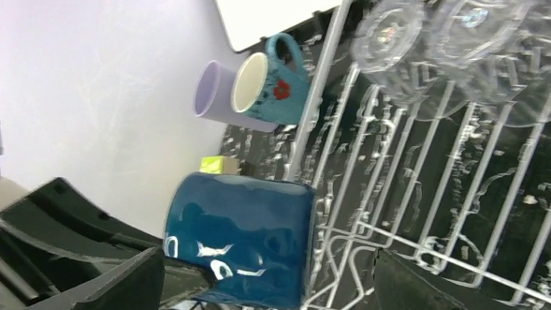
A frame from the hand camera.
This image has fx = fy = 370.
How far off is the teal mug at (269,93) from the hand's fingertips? 358 millimeters
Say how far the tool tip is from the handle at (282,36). 438 millimeters
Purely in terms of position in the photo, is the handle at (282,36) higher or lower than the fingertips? higher
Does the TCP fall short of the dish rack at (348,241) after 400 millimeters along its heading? no
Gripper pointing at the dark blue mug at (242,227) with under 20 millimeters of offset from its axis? no
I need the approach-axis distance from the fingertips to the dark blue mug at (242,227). 46 millimeters
